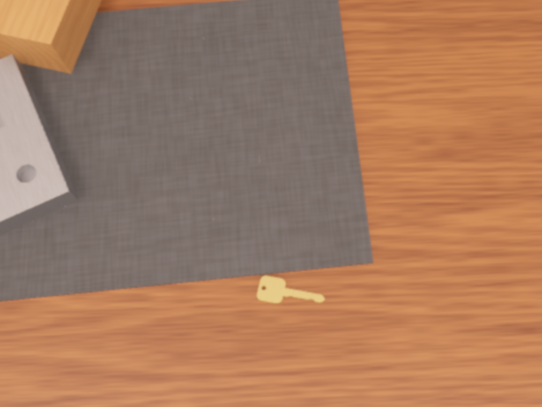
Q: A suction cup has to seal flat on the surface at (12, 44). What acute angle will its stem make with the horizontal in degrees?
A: 0 deg.
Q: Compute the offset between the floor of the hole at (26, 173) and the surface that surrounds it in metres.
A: 0.009 meters.
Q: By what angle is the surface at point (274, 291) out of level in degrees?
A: 0 deg.
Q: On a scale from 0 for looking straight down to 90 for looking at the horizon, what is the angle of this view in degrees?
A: 22 deg.
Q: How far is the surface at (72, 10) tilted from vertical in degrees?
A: 1 deg.
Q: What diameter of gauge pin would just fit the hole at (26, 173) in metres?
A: 0.017 meters.
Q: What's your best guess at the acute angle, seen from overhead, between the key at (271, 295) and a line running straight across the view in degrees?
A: 12 deg.
